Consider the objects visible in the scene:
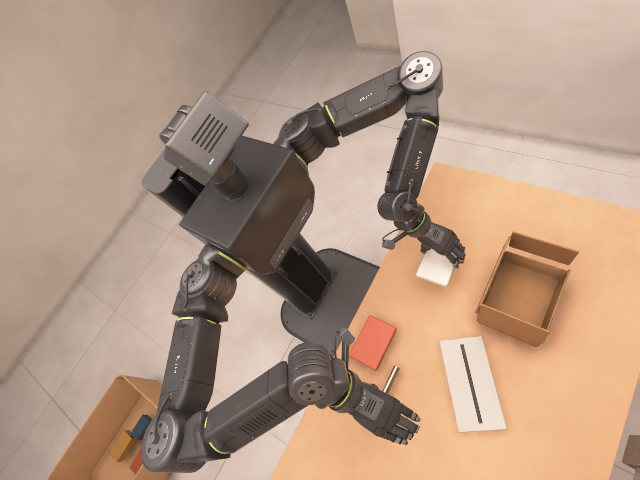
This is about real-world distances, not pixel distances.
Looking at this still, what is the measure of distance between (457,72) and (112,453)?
254.9 cm

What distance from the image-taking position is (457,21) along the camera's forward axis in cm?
158.0

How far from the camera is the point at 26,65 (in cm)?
194.0

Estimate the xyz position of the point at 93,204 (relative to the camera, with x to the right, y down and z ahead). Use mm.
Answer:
(-1538, -241, 2467)

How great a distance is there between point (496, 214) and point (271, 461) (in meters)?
1.43

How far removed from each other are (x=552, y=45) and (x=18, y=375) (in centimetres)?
344.4

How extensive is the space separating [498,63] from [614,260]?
1175 mm

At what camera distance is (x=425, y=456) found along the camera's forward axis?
2.636 ft

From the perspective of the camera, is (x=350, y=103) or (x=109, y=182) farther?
(x=109, y=182)

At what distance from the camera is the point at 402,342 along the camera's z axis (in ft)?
3.03

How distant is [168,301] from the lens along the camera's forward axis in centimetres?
222.0

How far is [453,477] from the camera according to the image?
0.77 metres

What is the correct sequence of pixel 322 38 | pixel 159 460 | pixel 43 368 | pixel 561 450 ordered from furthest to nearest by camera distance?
1. pixel 322 38
2. pixel 43 368
3. pixel 561 450
4. pixel 159 460

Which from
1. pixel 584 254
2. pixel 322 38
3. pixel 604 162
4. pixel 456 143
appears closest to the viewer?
pixel 584 254

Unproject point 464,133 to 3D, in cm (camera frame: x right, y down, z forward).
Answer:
(82.2, -60.6, 206.7)

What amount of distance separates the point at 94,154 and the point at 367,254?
6.184 ft

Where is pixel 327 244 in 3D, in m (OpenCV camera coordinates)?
(0.042, 0.025, 2.035)

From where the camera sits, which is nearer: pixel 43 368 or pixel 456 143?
pixel 456 143

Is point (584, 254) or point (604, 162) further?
point (604, 162)

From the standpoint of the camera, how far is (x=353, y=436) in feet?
2.84

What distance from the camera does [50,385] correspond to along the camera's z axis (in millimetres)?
2227

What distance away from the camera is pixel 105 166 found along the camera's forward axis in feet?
8.03

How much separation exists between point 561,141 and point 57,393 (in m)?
3.17
